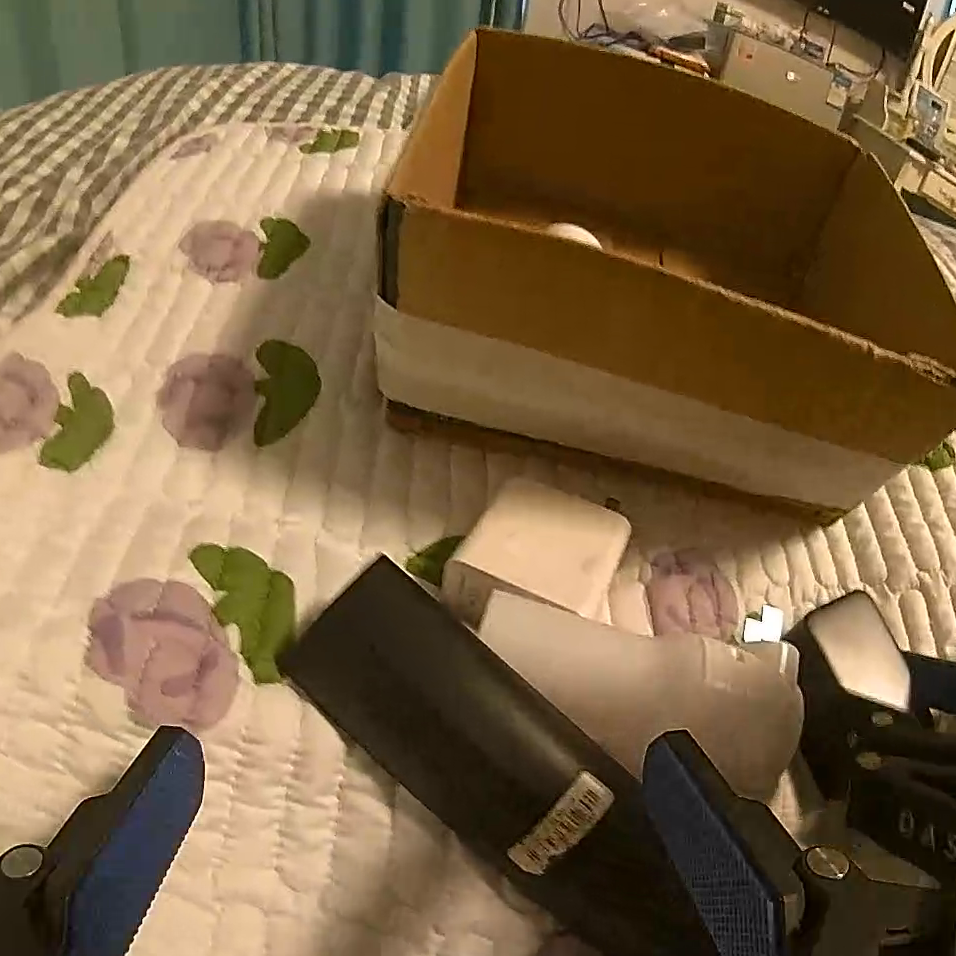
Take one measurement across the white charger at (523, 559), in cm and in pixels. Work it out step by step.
Actual size ≈ 4.8 cm
Opposite edges: (464, 541), (609, 587)
Apparent size = √((609 − 464)² + (587 − 541)²) = 152 px
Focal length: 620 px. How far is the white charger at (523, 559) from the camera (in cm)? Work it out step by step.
Depth = focal length × actual size / apparent size = 620 × 4.8 / 152 = 19.6 cm
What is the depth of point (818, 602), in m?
0.22
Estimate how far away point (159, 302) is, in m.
0.23
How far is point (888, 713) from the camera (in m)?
0.15
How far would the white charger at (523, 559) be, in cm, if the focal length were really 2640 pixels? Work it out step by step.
Depth = focal length × actual size / apparent size = 2640 × 4.8 / 152 = 83.4 cm
